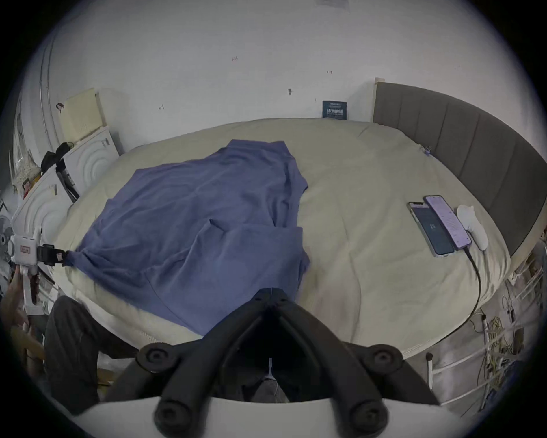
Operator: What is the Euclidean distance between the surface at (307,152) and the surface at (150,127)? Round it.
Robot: 54 inches.
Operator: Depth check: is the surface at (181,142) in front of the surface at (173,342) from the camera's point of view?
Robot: No.
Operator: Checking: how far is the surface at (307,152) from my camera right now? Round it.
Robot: 18 inches.
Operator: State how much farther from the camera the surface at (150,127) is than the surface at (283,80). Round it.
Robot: 6 inches.
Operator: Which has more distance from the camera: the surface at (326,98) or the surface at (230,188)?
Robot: The surface at (326,98).
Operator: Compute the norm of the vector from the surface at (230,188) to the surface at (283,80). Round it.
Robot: 38 inches.
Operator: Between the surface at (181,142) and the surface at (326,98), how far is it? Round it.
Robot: 38 inches.
